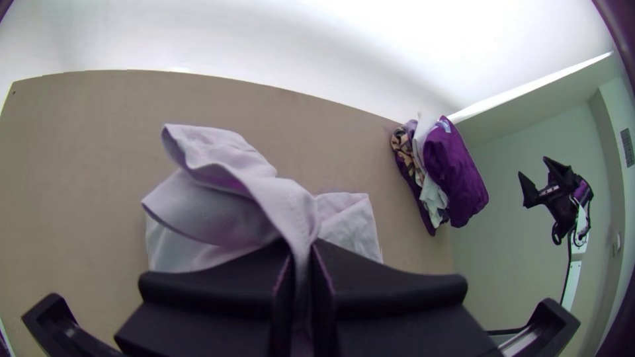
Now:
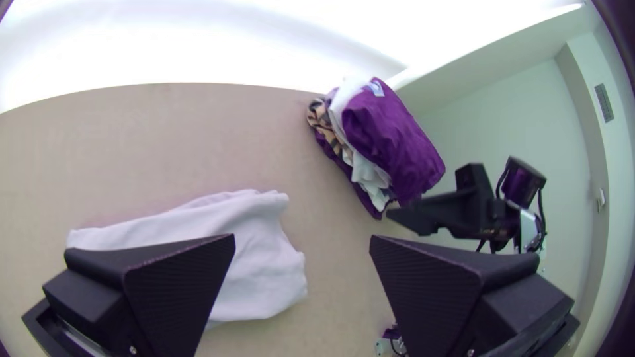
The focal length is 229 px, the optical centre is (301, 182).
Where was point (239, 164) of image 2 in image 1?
[346, 170]
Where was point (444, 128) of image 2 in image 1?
[485, 165]
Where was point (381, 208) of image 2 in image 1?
[436, 226]
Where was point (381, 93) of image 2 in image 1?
[449, 130]
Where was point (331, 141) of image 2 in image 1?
[408, 164]
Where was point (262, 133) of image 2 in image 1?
[361, 149]
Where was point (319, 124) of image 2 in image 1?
[401, 149]
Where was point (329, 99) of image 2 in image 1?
[412, 130]
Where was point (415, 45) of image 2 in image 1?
[473, 89]
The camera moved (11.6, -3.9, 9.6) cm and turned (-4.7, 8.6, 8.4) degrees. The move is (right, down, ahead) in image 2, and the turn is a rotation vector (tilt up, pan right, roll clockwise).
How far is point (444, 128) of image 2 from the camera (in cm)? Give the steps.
Same point in image 1: (485, 165)
Lens distortion: too large to triangulate
Estimated depth ≈ 154.7 cm
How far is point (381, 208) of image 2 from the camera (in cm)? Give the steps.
Same point in image 1: (436, 226)
Lens distortion: too large to triangulate
Estimated depth ≈ 53.1 cm
